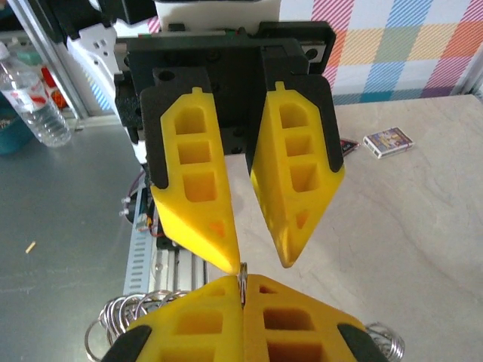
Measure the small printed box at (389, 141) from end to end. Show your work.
Physical span ≈ 9.3 cm
Endpoints: (369, 148), (408, 136)
Span in the image = sqrt((408 - 369)^2 + (148 - 136)^2) = 41 px
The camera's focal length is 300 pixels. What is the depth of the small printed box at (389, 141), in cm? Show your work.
Distance = focal length * physical span / span in the image = 300 * 9.3 / 41 = 68.0 cm
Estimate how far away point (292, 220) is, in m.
0.101
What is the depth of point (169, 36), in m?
0.123
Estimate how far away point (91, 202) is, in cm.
58.2
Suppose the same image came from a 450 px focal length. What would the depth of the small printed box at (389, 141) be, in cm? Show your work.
Distance = focal length * physical span / span in the image = 450 * 9.3 / 41 = 102.1 cm
